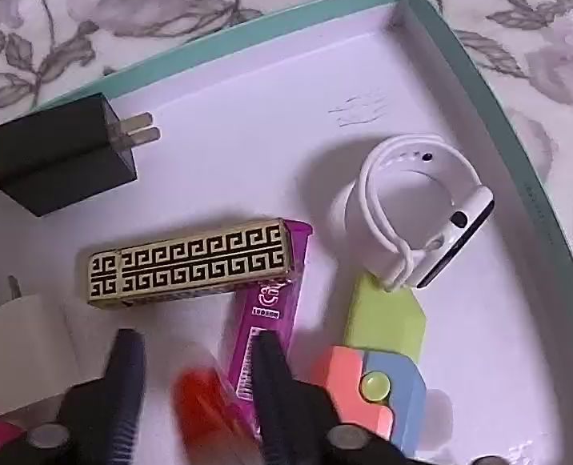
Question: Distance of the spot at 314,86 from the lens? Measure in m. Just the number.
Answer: 0.213

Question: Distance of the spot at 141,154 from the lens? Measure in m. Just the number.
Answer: 0.209

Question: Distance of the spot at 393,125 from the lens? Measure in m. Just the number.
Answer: 0.206

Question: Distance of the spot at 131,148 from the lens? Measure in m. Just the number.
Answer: 0.206

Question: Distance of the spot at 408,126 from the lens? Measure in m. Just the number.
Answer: 0.205

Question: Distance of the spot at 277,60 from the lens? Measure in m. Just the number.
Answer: 0.216

